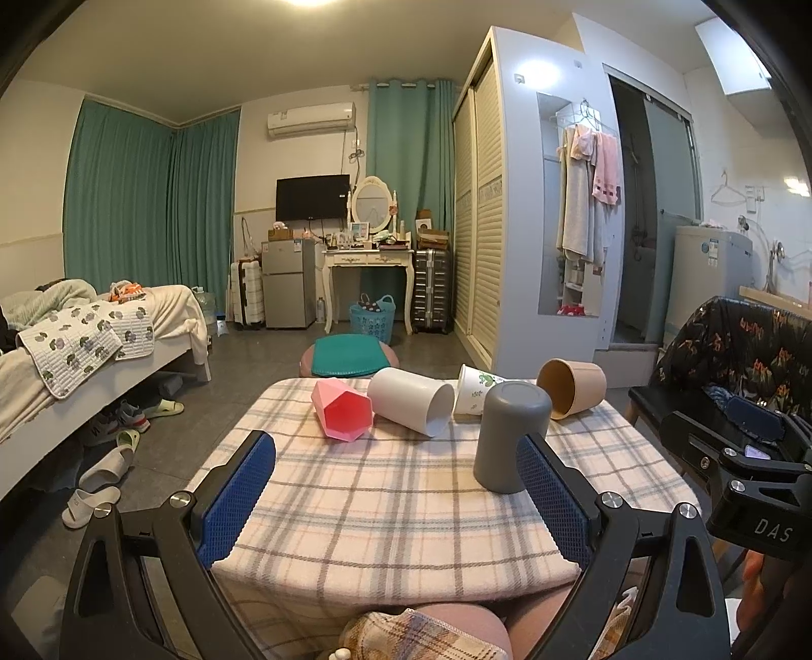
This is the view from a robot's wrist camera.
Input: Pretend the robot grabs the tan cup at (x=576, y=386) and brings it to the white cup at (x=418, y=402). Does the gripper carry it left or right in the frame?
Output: Left.
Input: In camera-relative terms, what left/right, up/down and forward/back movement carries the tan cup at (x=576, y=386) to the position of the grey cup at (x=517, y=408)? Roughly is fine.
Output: Left by 138 mm, down by 3 mm, back by 110 mm.
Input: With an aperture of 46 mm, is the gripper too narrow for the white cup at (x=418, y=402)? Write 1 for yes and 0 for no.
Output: 1
